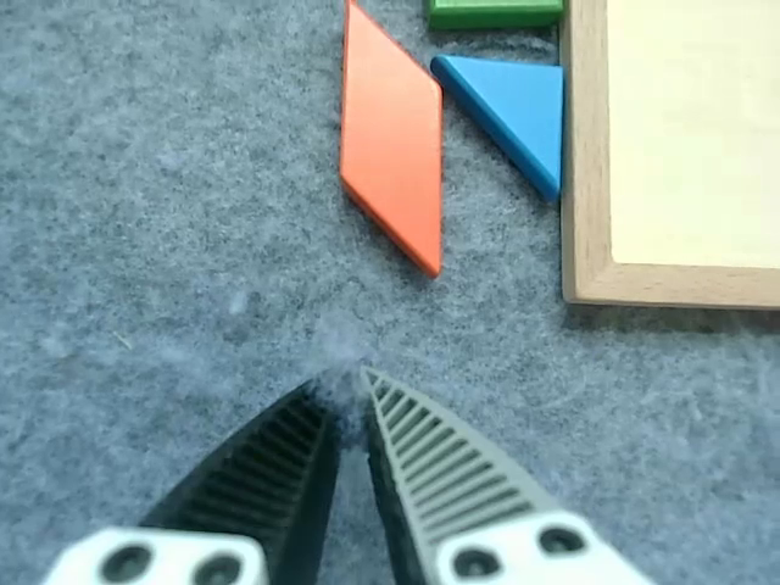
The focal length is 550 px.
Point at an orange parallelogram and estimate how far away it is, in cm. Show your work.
Position in the image: (391, 109)
Edges: (342, 138), (440, 139)
Apparent size = sqrt((440 - 342)^2 + (139 - 138)^2) = 98 px
Real size ≈ 2.4 cm
Distance = focal length * real size / apparent size = 550 * 2.4 / 98 = 13.5 cm
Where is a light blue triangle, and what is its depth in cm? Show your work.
Position in the image: (510, 98)
Edges: (490, 133), (561, 68)
Apparent size = sqrt((561 - 490)^2 + (133 - 68)^2) = 96 px
Real size ≈ 2.5 cm
Distance = focal length * real size / apparent size = 550 * 2.5 / 96 = 14.3 cm
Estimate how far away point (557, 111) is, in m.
0.140
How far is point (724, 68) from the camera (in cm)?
15.0
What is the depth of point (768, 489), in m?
0.137
